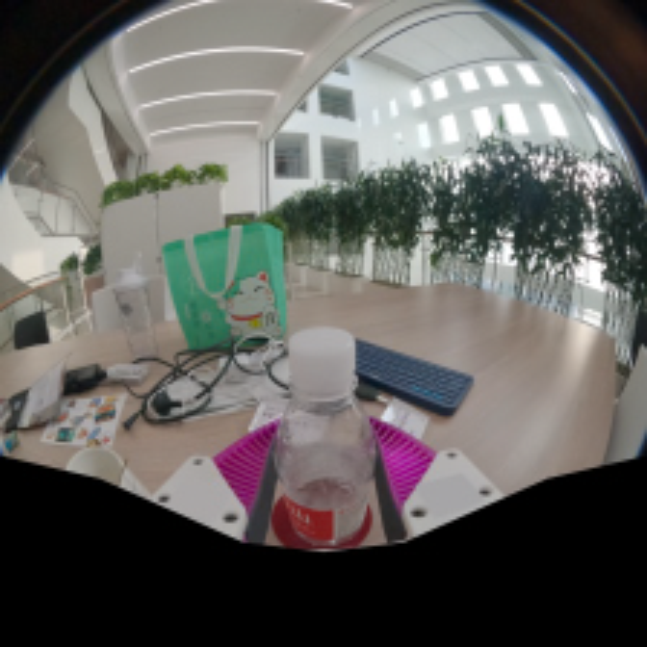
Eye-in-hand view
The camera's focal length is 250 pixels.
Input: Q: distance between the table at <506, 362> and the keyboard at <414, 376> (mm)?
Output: The distance is about 235mm.
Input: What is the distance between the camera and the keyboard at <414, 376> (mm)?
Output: Depth: 365mm.
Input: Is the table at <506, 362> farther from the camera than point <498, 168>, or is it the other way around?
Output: Point <498, 168> is deeper.
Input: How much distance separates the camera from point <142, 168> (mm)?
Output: It's roughly 4503mm from the lens.
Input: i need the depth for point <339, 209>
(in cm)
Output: The depth is 334.3cm.
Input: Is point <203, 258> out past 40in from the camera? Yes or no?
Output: no
